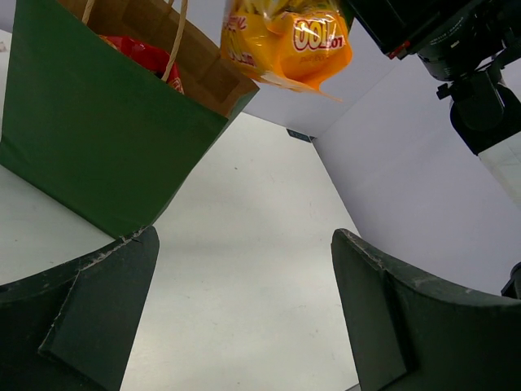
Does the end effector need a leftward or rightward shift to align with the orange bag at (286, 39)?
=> My answer: right.
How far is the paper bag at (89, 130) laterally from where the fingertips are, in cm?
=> About 16.9 centimetres left, I think.
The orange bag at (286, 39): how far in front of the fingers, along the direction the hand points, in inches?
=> About 5.3 inches along the axis.
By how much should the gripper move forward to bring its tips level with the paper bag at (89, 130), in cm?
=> 18.4 centimetres along the approach axis.
